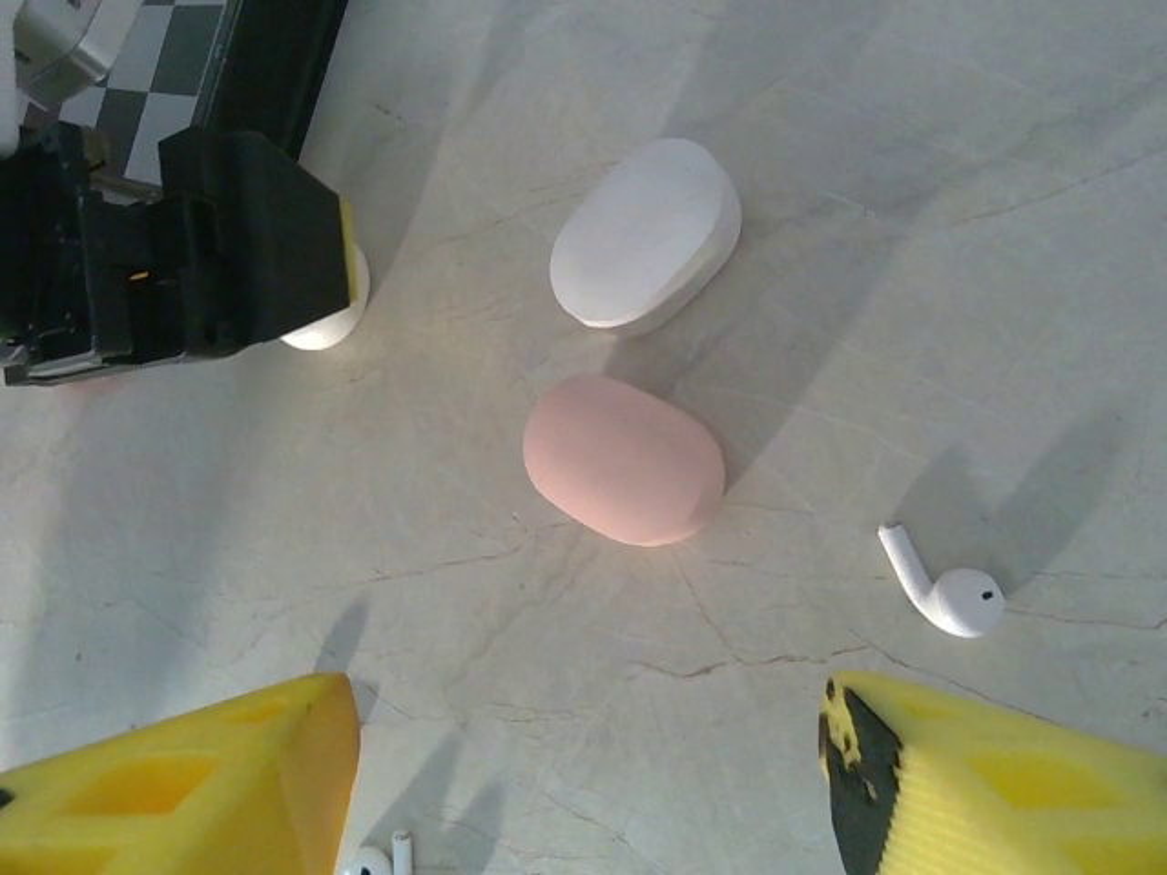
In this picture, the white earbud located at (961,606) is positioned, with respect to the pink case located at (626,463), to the right.
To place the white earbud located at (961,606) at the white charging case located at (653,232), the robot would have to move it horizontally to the left in the image.
